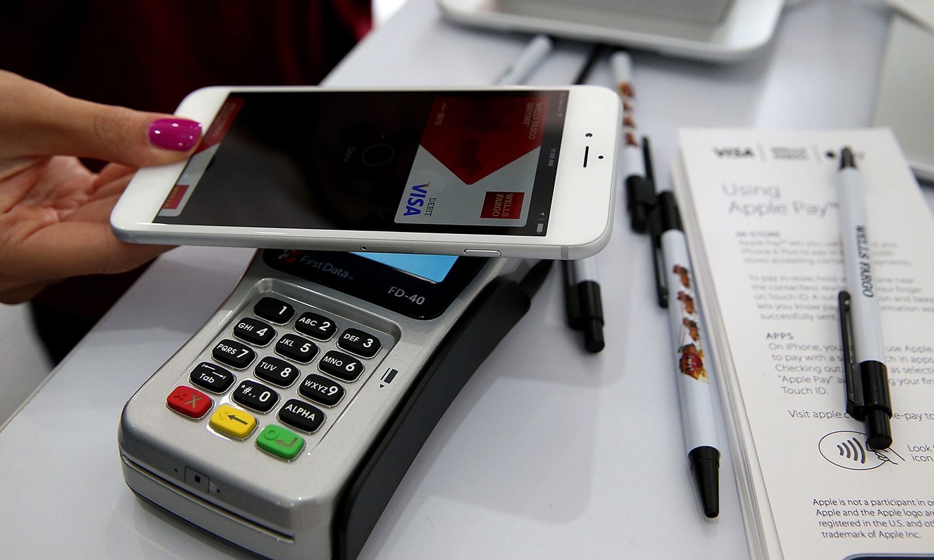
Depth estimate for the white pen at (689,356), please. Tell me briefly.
Approximately 261 millimeters.
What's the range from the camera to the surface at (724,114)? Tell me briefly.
It's 351 millimeters away.
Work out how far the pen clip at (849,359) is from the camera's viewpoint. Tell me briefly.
It's roughly 251 millimeters from the lens.
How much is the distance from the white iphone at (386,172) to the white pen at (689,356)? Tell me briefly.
Around 103 millimeters, point to point.
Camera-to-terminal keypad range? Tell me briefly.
232 millimeters.
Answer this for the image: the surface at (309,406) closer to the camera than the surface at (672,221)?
yes
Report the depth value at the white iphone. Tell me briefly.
Somewhere near 266 millimeters.
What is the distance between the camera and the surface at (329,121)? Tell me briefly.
Maybe 286 millimeters.
